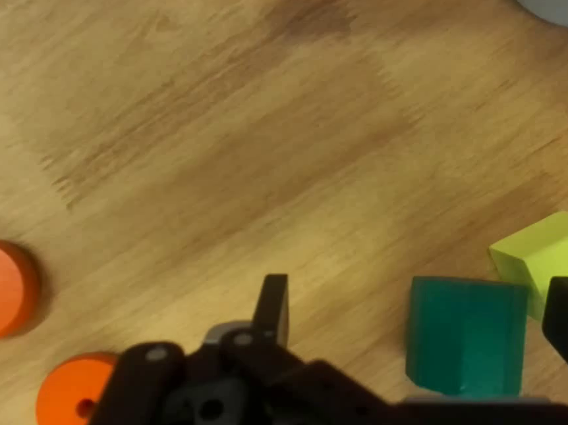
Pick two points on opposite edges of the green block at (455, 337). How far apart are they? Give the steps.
True size ≈ 4.0 cm
Opposite edges: (407, 333), (523, 343)
Size in the image = √((523 - 407)² + (343 - 333)²) = 116 px
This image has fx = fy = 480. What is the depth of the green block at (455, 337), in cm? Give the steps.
Distance = focal length × true size / size in the image = 480 × 4.0 / 116 = 16.6 cm
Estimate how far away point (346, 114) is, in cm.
19.2
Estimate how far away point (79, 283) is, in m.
0.184
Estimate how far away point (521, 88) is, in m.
0.197
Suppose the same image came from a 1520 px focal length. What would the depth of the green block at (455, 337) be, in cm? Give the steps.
Distance = focal length × true size / size in the image = 1520 × 4.0 / 116 = 52.4 cm
